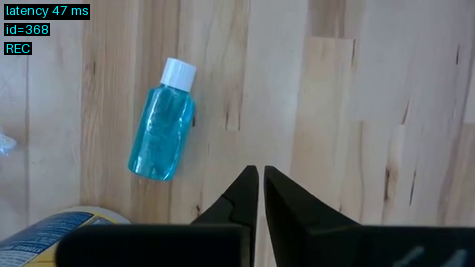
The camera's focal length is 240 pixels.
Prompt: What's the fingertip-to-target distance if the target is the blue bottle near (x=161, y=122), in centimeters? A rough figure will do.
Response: 10

